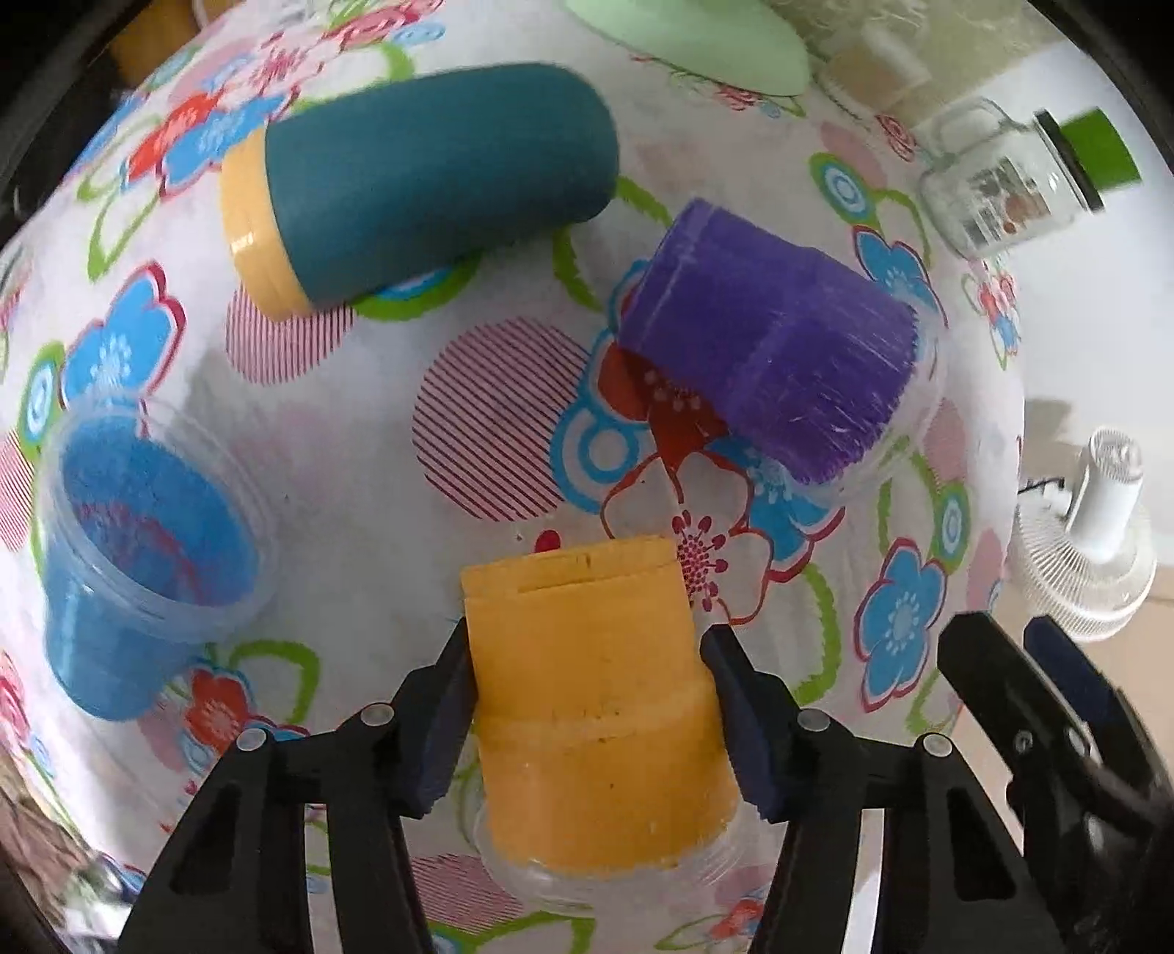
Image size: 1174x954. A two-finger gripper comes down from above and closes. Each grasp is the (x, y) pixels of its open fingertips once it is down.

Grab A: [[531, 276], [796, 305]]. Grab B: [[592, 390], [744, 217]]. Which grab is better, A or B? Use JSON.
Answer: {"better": "B", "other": "finger_hits_object"}

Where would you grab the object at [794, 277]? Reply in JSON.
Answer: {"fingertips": [[663, 406], [796, 241]]}

